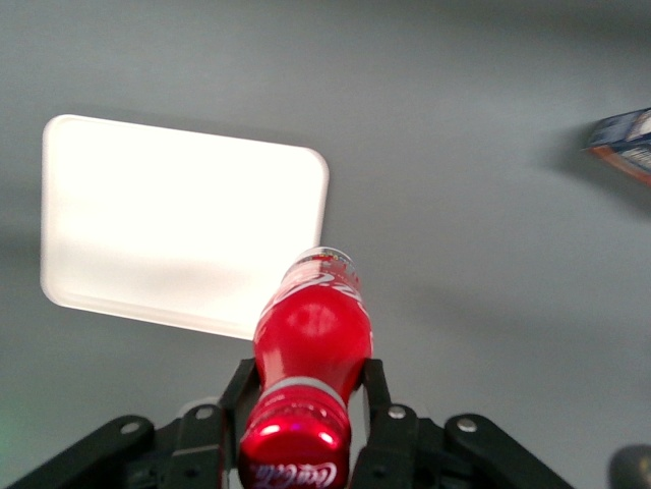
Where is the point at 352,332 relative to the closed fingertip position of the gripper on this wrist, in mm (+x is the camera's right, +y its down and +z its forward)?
(19, -18, 5)

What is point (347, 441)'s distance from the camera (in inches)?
4.27

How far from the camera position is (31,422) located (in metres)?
0.603

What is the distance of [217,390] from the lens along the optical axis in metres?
0.575

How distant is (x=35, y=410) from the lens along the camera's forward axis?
0.599m

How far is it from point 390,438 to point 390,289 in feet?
1.452

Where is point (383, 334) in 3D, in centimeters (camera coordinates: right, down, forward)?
(7.4, 12.4, 54.4)

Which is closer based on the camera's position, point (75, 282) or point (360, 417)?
point (360, 417)

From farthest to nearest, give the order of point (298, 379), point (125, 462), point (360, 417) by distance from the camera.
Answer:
1. point (360, 417)
2. point (298, 379)
3. point (125, 462)

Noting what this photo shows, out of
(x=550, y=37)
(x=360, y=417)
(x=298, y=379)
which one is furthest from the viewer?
(x=550, y=37)

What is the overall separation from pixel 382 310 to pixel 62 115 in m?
0.504

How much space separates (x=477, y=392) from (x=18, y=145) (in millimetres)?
722

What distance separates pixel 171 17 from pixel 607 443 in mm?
824

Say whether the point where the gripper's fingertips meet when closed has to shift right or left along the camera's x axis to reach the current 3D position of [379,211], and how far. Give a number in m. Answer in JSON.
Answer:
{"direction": "right", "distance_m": 0.075}

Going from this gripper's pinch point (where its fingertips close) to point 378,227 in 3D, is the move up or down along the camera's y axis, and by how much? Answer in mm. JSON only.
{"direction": "up", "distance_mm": 76}

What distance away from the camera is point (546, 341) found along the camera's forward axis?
20.91 inches

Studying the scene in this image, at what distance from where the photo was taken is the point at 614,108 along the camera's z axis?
1.563 feet

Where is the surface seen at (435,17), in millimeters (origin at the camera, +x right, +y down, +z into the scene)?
(128, -276, 472)

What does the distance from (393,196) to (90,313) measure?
18.31 inches

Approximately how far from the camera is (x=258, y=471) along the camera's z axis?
10.4 cm

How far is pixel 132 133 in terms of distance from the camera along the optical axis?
0.517 m

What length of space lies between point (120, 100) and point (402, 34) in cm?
37.3

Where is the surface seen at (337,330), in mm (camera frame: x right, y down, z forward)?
(3, 34, 156)

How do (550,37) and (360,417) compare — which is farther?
(550,37)

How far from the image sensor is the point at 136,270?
54.9cm

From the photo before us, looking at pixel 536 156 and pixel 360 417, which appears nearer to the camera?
pixel 360 417

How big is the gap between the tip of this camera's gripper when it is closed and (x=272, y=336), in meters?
0.022
